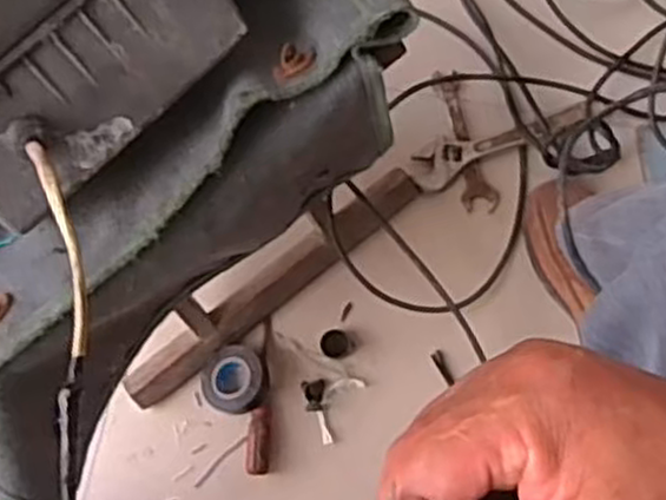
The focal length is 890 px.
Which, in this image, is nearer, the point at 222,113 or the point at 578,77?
the point at 222,113

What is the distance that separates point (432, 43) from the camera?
2.894 feet

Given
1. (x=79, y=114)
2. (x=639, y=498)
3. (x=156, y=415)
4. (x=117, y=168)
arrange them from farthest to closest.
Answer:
(x=156, y=415)
(x=117, y=168)
(x=79, y=114)
(x=639, y=498)

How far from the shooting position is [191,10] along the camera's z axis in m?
0.522

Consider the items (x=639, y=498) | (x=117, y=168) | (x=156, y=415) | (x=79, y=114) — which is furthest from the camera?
(x=156, y=415)

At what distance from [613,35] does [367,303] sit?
1.163 ft

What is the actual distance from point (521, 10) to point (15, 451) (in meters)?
0.609

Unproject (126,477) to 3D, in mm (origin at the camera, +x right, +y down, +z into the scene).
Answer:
(-188, 207, 820)

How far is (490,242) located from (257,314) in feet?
0.751

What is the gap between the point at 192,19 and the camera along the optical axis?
0.523 m

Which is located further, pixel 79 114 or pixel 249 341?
pixel 249 341

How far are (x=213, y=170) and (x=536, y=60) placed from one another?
437mm

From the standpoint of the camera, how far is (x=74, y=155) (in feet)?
1.697

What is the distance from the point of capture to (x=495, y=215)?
2.760ft

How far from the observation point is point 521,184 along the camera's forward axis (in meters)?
0.850

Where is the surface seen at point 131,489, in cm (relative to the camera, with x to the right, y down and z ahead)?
(-18.3, 21.8, 81.7)

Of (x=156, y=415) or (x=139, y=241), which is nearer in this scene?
(x=139, y=241)

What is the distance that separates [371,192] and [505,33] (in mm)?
210

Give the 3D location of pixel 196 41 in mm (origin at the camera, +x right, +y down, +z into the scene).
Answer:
(-80, -123, 528)

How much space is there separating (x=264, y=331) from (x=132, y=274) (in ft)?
0.962

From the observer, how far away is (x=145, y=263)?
1.815ft

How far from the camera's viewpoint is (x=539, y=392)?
0.239 meters

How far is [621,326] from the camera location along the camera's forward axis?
15.01 inches
